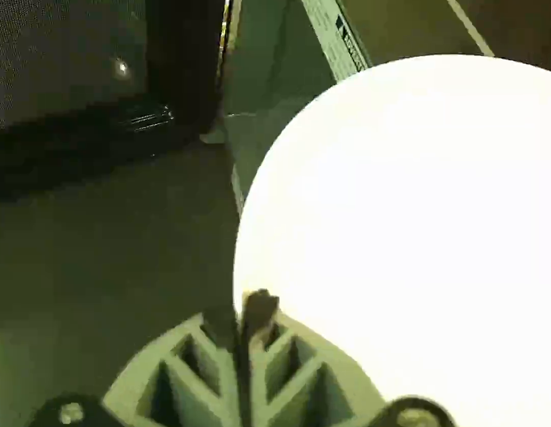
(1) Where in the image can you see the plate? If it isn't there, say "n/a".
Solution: (x=514, y=284)
